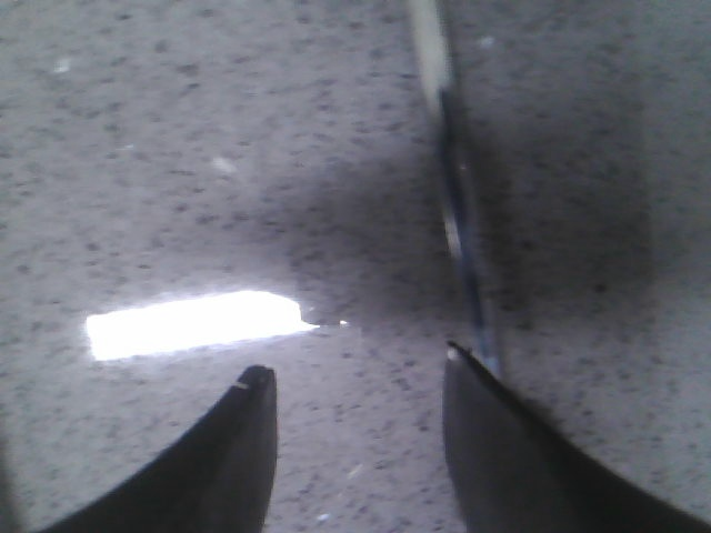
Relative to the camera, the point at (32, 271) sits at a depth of 18.1 cm.
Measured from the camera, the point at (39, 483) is 19.4 cm away.
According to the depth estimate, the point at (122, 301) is 18.1 cm from the camera.
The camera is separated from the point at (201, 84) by 16.9 cm.
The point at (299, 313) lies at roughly 17.9 cm from the camera.
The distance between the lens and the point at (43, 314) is 18.3 cm.
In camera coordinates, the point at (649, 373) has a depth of 17.7 cm.
